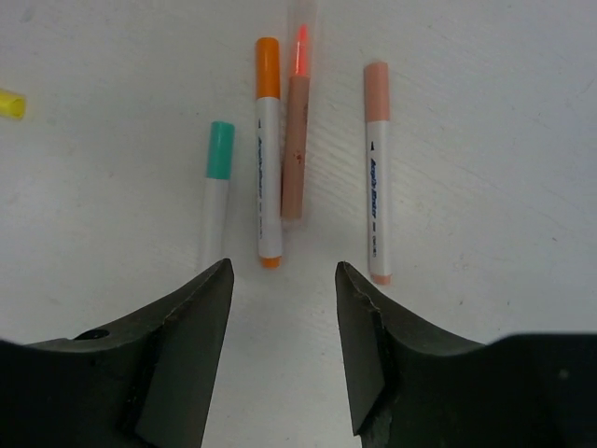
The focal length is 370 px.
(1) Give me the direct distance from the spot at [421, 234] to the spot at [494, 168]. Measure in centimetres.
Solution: about 5.8 centimetres
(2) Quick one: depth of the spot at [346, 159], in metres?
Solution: about 0.207 metres
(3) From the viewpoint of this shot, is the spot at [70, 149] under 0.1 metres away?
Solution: nope
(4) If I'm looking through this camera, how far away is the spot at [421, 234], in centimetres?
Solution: about 21.6 centimetres
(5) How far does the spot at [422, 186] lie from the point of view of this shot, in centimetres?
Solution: about 21.2 centimetres
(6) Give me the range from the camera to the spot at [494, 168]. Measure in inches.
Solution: about 8.4 inches
